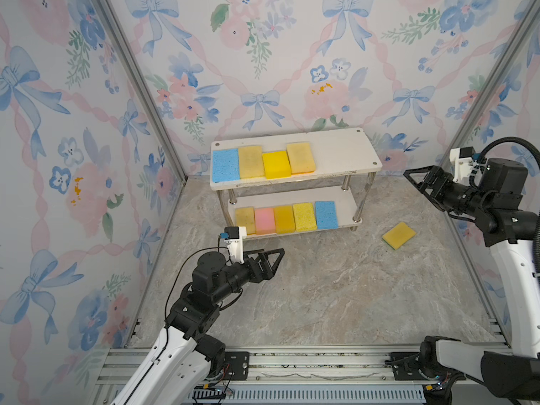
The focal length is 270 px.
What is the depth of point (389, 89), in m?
0.946
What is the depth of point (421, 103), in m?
0.990
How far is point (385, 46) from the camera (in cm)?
84.4
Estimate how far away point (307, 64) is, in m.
0.889
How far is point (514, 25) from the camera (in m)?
0.792
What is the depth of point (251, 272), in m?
0.632
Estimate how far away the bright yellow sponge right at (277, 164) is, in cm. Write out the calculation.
Actual size ≈ 7.4 cm
Opposite edges: (264, 166), (290, 162)
Size in the image = sqrt((290 - 264)^2 + (166 - 162)^2) = 26 px
Distance from the camera = focal length * actual size / size in the image = 270 * 7.4 / 26 = 76.8 cm
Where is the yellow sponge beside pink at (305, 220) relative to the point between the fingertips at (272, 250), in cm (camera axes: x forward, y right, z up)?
26.5, 9.9, 6.8
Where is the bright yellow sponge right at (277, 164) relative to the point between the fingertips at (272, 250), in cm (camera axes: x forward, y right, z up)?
2.6, 1.1, 23.9
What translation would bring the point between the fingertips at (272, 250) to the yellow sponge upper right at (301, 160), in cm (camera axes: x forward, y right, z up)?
4.8, 7.9, 25.3
